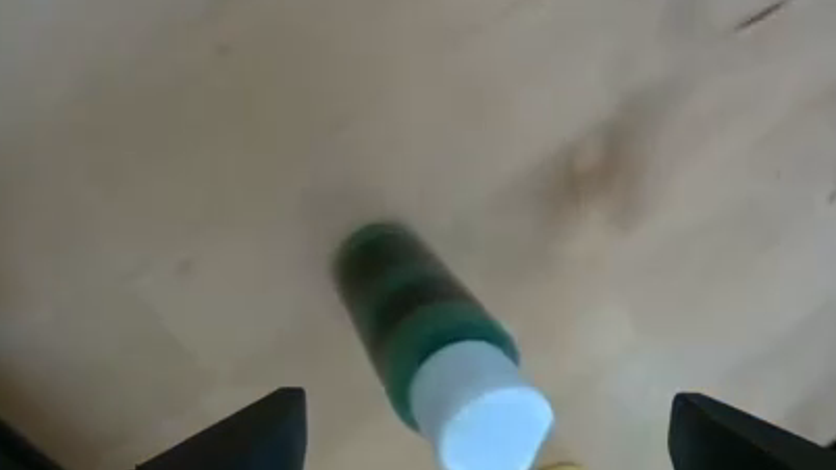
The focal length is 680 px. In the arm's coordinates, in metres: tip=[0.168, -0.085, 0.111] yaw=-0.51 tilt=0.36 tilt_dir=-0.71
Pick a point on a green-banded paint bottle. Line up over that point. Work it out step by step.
Green-banded paint bottle: at (443, 354)
Going straight down, the gripper lands at: (324, 215)
Error right in the image: about 0.009 m
Error up in the image: about -0.012 m
Image right, in the arm's axes = (cos(yaw), sin(yaw)) = (cos(-0.51), sin(-0.51)) = (0.873, -0.488)
Image up, in the arm's axes = (-sin(yaw), cos(yaw)) = (0.488, 0.873)
Move = error right * image right + error up * image up = 0.009 * (0.873, -0.488) + (-0.012) * (0.488, 0.873) = (0.002, -0.015) m
Goal = tip + move = (0.168, -0.085) + (0.002, -0.015) = (0.170, -0.100) m
Distance to move = sqrt(0.002^2 + (-0.015)^2) = 0.015 m
Lined up before the move (within 0.02 m)? 0.015 < 0.02, so yes
